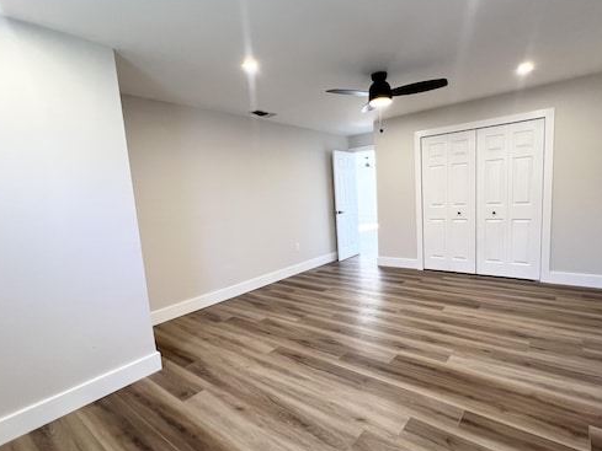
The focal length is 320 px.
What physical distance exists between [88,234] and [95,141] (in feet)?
2.17

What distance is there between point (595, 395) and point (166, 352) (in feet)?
10.9

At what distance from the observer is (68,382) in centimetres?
230

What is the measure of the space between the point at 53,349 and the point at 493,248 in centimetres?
501

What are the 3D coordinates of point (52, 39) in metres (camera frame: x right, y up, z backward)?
(-1.62, 1.22, -2.28)

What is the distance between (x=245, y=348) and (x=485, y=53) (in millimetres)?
3442

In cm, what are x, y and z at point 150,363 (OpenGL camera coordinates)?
(-122, -114, -269)

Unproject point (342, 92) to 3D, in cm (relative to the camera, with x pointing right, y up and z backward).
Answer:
(39, 119, -293)

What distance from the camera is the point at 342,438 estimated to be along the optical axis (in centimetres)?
180

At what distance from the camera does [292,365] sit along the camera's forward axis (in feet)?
8.63

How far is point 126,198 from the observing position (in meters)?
2.56

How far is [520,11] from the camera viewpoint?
2.16m

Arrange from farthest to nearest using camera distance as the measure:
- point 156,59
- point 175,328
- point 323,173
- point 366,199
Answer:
point 366,199, point 323,173, point 175,328, point 156,59

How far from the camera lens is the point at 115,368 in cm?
251

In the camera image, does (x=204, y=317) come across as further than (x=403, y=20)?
Yes

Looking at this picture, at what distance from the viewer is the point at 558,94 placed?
3816 millimetres

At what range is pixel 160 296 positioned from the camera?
3827 millimetres

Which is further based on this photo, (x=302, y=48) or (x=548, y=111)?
(x=548, y=111)

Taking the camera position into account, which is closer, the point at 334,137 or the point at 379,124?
the point at 379,124

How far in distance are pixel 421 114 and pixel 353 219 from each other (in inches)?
98.8

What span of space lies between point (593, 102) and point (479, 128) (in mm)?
1217

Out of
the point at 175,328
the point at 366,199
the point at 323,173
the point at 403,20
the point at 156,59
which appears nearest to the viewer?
the point at 403,20

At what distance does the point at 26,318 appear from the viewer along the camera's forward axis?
2.14 m
